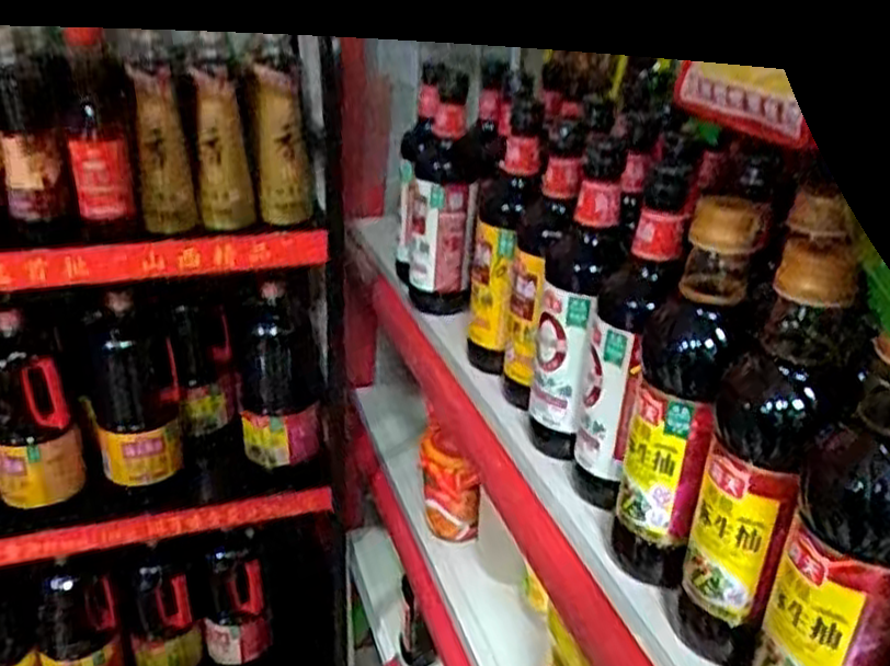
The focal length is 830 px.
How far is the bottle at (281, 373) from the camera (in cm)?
118.3
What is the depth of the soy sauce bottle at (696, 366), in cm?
54.2
